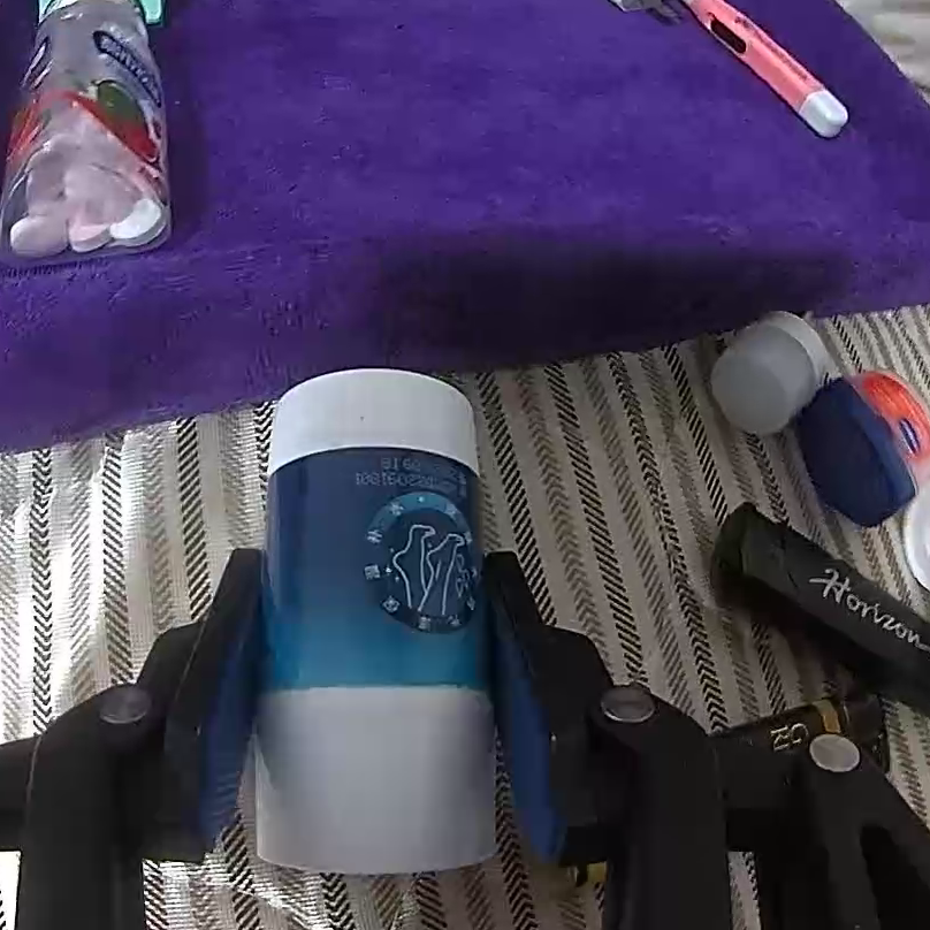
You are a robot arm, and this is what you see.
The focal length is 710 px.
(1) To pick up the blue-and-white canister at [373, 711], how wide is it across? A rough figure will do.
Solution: 3 cm.
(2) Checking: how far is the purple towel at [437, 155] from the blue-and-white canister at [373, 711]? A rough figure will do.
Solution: 14 cm.
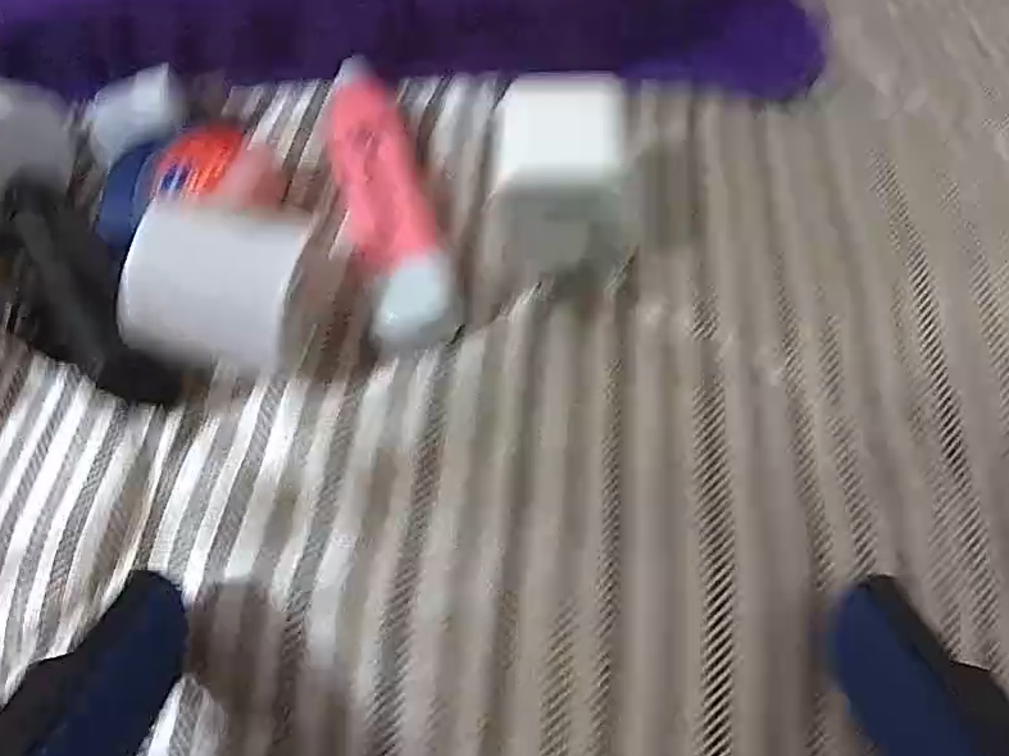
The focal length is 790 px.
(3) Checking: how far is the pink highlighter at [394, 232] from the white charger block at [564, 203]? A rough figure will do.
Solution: 4 cm.
